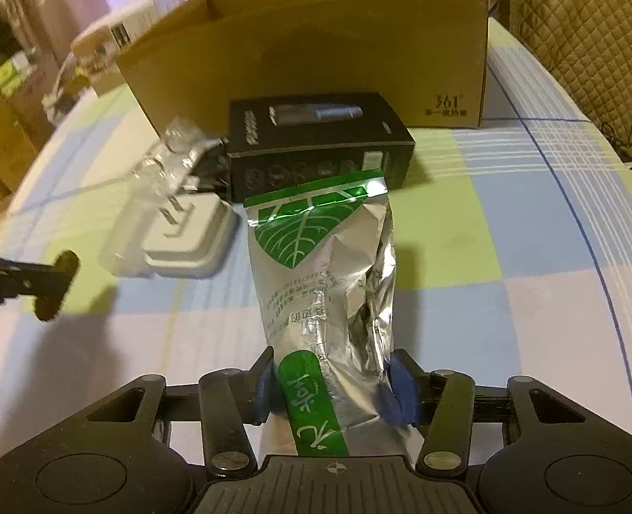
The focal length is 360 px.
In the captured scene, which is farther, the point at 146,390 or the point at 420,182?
the point at 420,182

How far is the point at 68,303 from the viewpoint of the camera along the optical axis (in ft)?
0.901

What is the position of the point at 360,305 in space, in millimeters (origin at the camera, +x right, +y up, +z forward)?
(16, -18, 130)

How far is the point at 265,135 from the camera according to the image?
22.9 cm

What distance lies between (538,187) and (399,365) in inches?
8.41

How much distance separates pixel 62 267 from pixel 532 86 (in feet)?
1.584

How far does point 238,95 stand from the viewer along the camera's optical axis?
12.01 inches

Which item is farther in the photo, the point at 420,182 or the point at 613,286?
the point at 420,182

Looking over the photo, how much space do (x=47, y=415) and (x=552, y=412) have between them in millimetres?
326

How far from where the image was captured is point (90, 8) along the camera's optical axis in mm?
1115

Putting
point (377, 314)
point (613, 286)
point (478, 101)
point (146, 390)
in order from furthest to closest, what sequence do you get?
point (478, 101) → point (613, 286) → point (377, 314) → point (146, 390)

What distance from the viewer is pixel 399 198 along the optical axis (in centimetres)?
26.1

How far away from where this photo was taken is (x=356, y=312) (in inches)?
5.08

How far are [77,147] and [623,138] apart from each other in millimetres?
1167

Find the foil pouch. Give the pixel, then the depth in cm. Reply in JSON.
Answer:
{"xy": [323, 269], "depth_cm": 13.4}

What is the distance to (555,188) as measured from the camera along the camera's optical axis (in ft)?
0.772

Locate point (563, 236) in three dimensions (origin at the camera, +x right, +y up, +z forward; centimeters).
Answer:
(17.3, 1.6, 21.1)

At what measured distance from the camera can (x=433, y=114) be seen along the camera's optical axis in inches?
11.39
